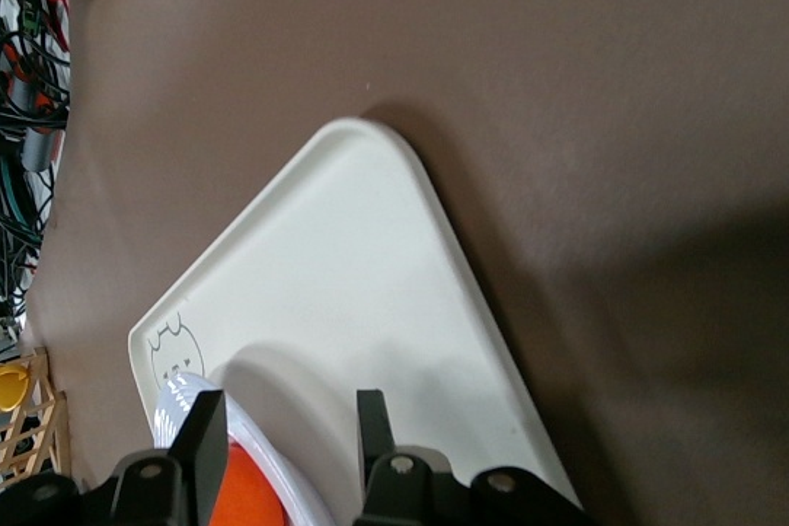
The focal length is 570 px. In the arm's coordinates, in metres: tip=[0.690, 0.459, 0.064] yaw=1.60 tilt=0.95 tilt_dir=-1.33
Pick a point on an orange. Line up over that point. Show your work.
Orange: pixel (246, 523)
Spot straight below the gripper: (429, 352)
Error right in the picture ~ -0.088 m
Error up in the picture ~ -0.127 m
Picture right, in the arm's axes = (cos(yaw), sin(yaw)) = (cos(1.60), sin(1.60)) = (-0.029, 1.000)
Picture up, in the arm's axes = (-sin(yaw), cos(yaw)) = (-1.000, -0.029)
Move = error right * picture right + error up * picture up = -0.088 * (-0.029, 1.000) + (-0.127) * (-1.000, -0.029) = (0.130, -0.084) m
Target = tip + move = (0.690, 0.459) + (0.130, -0.084) = (0.820, 0.375) m
Length of the move = sqrt(0.130**2 + (-0.084)**2) = 0.155 m
Lined up before moving (within 0.02 m)? 0.155 >= 0.02, so no
